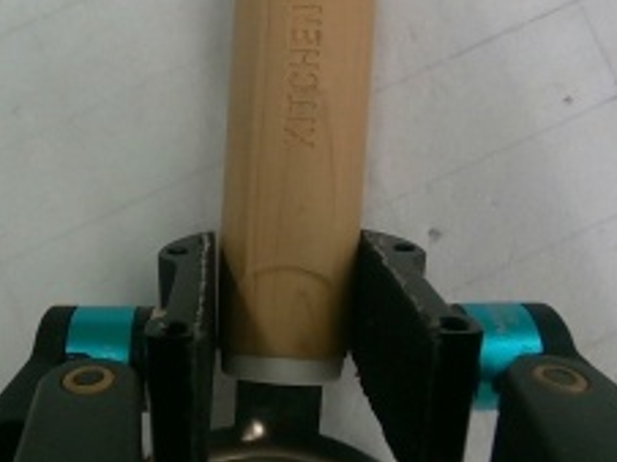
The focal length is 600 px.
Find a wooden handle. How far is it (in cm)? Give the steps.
Position in the image: (296, 138)
Edges: (228, 151), (364, 159)
Span in the image = √((364 − 228)² + (159 − 151)²) = 136 px
Physical span ≈ 2.0 cm
Depth = focal length × physical span / span in the image = 600 × 2.0 / 136 = 8.8 cm
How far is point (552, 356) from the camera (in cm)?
6.8
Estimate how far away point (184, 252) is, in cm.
8.6
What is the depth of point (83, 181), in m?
0.110
